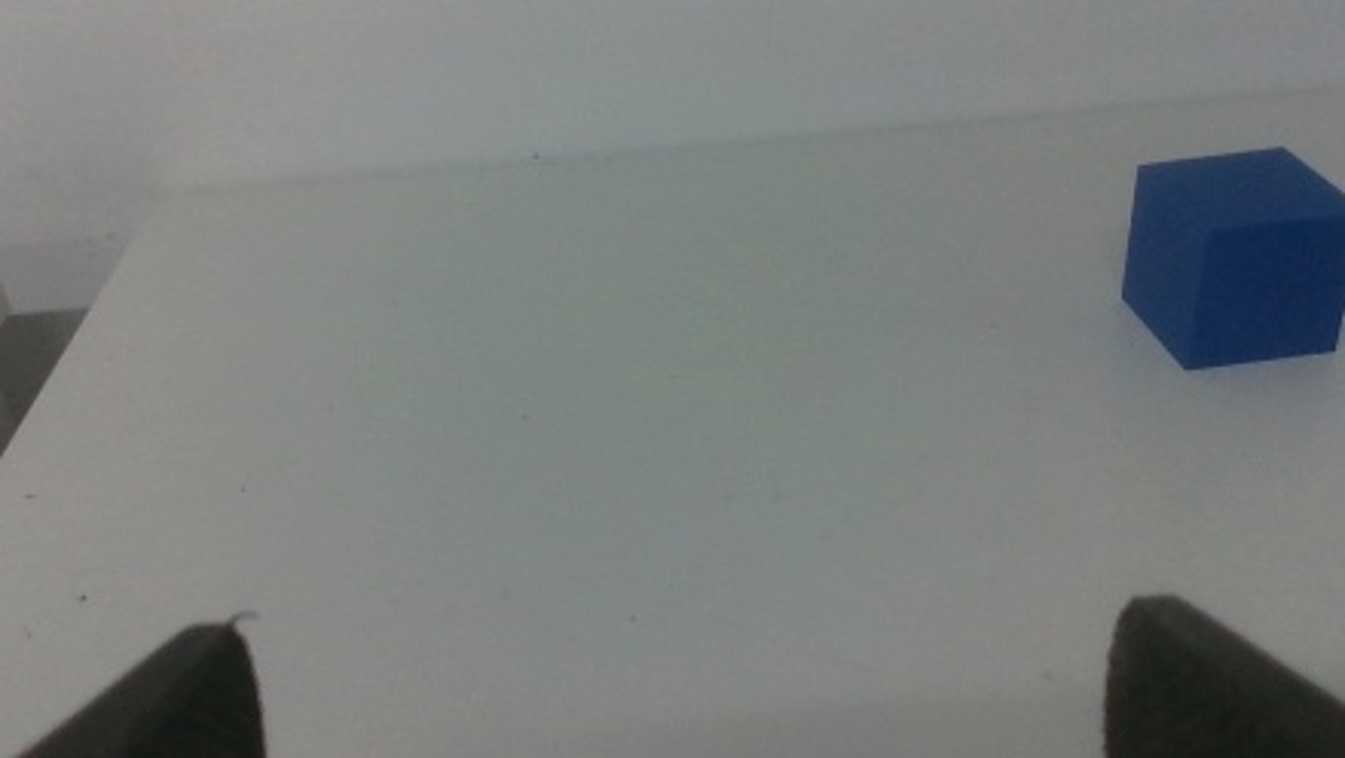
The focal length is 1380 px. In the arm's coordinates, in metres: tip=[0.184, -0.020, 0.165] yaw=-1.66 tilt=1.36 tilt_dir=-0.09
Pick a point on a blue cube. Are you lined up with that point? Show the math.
Blue cube: pixel (1245, 224)
Going straight down, the gripper lands: below the image
Gap right in the image ≈ 0.173 m
Gap up in the image ≈ 0.280 m
Image right, in the arm's axes = (cos(yaw), sin(yaw)) = (cos(-1.66), sin(-1.66)) = (-0.089, -0.996)
Image up, in the arm's axes = (-sin(yaw), cos(yaw)) = (0.996, -0.089)
Move = gap right × image right + gap up × image up = 0.173 × (-0.089, -0.996) + 0.280 × (0.996, -0.089) = (0.263, -0.197) m
Target = tip + move = (0.184, -0.020) + (0.263, -0.197) = (0.447, -0.217) m
Length of the move = √(0.263² + (-0.197)²) = 0.329 m
Lined up (within 0.02 m)? 0.329 ≥ 0.02, so no
